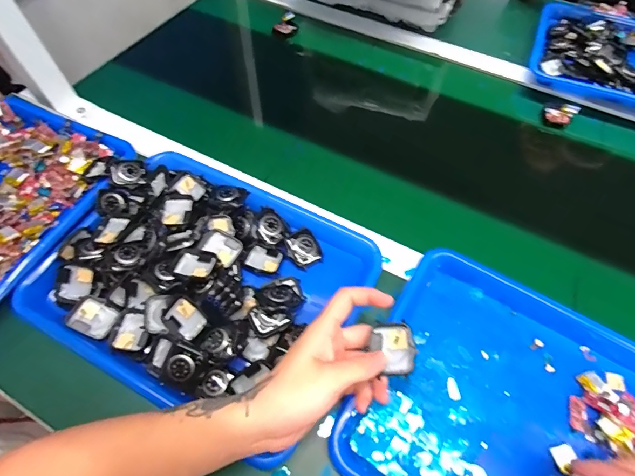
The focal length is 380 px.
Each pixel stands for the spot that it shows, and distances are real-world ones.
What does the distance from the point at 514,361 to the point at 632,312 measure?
0.447 meters

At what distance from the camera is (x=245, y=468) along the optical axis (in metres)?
0.349

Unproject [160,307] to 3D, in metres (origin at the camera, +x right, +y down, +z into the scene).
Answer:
(-0.157, 0.069, 0.388)

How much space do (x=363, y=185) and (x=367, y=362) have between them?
0.766 meters

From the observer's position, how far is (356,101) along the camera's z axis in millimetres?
827

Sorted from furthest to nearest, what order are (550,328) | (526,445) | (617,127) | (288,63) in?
(288,63) > (617,127) > (550,328) > (526,445)

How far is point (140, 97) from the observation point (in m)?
0.733

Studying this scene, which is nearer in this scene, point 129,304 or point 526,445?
point 526,445

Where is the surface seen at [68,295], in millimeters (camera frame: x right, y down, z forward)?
(-266, 60, 416)

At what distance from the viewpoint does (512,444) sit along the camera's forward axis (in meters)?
0.357

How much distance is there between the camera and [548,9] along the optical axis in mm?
648

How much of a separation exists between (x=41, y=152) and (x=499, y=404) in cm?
63.0

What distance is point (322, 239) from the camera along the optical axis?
0.466 meters

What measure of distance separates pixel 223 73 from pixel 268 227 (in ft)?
1.870

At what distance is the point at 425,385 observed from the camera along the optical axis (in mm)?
382

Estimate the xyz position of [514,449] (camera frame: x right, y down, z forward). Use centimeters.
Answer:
(18.3, 19.5, 35.5)

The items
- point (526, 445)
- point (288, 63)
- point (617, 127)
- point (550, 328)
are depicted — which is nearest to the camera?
point (526, 445)

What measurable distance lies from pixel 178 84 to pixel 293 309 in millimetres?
609

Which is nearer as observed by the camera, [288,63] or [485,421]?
[485,421]

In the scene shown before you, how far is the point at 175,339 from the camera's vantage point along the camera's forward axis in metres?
0.373

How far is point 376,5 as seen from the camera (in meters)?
0.675

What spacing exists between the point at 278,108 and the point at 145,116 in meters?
0.368
